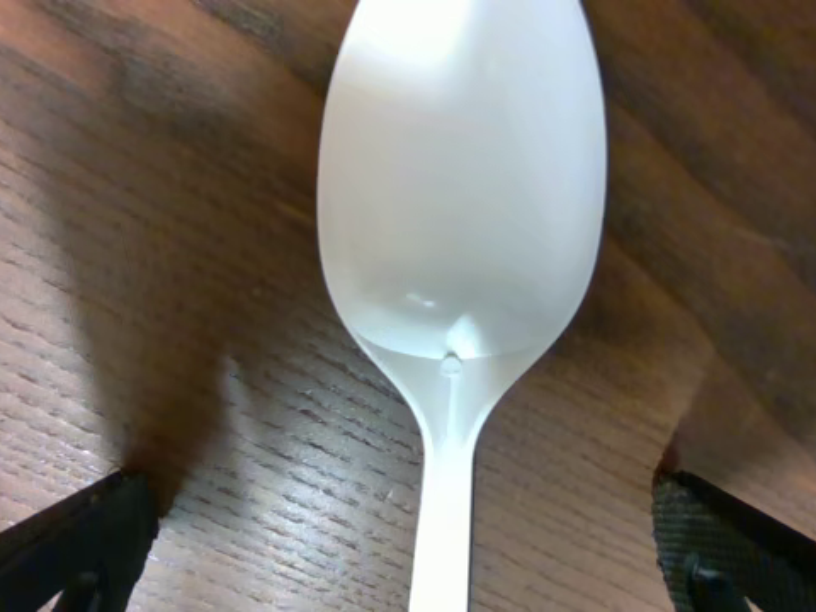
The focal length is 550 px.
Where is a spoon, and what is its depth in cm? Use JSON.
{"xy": [463, 170], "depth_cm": 7.2}
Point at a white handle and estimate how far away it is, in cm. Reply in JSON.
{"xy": [444, 532], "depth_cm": 10.1}
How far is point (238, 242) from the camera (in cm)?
8.0
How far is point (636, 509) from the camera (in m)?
0.101
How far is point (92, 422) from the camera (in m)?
0.092
